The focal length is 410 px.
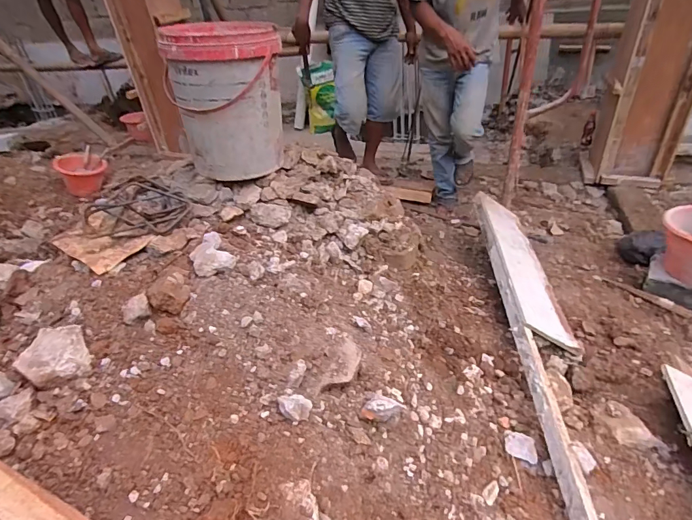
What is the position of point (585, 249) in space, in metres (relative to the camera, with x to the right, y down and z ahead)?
(1.044, -0.044, 1.789)

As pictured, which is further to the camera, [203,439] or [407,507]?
[407,507]

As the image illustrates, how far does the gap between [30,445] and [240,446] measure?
1.023ft

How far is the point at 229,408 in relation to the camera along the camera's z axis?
0.708 metres

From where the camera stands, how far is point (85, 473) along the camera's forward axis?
60.1cm

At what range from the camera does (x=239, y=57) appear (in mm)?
981

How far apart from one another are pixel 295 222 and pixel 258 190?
15.0 cm

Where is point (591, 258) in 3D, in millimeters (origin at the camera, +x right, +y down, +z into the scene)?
(1040, -7, 1736)

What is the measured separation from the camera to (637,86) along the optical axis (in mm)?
2042

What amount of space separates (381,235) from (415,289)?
0.617 feet

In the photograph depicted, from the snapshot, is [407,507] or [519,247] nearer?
[407,507]

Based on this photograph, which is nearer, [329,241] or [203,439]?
[203,439]

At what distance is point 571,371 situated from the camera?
1099 millimetres

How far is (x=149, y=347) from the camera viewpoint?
2.526ft

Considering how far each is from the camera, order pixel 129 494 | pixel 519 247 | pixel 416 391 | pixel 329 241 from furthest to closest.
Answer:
pixel 519 247, pixel 329 241, pixel 416 391, pixel 129 494

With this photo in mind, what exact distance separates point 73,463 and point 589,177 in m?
2.678

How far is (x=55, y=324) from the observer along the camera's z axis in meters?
0.786

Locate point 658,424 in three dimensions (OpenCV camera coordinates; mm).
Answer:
(766, 401, 1004)

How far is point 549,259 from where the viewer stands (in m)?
1.682

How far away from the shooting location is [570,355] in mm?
1195

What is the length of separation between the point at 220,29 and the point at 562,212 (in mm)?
1817

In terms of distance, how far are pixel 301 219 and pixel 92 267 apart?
54.2 centimetres

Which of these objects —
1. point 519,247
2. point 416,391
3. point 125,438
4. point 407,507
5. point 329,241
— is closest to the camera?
point 125,438
